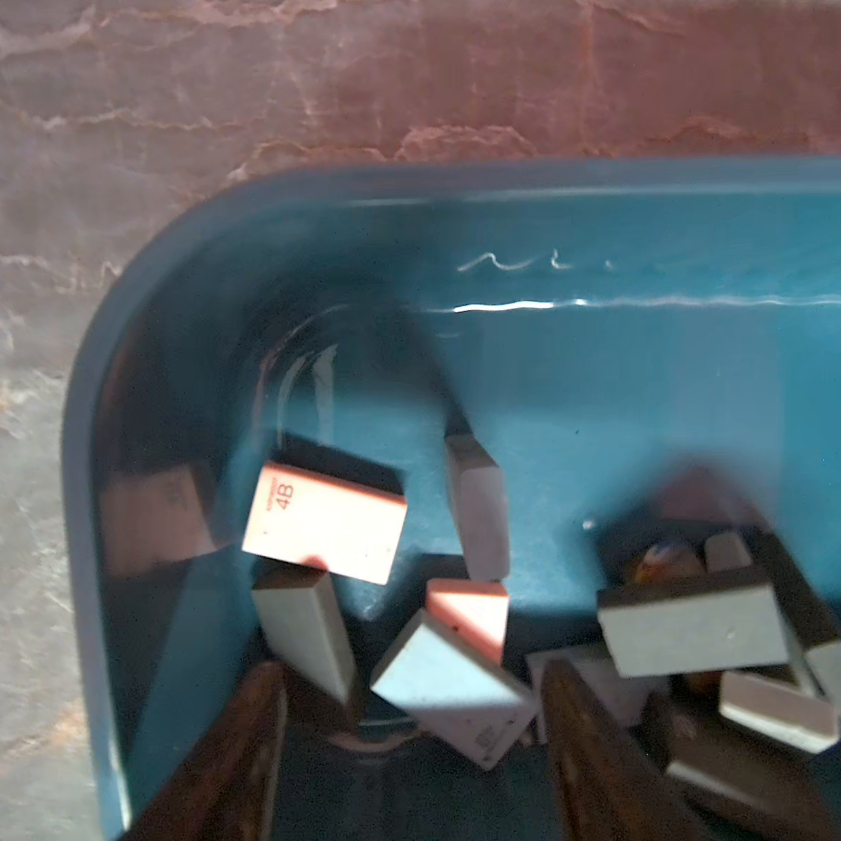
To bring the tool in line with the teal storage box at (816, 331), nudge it right.
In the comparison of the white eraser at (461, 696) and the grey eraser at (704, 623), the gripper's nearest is the white eraser.
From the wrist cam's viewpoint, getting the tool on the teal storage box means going up.
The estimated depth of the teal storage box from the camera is fifteen centimetres.
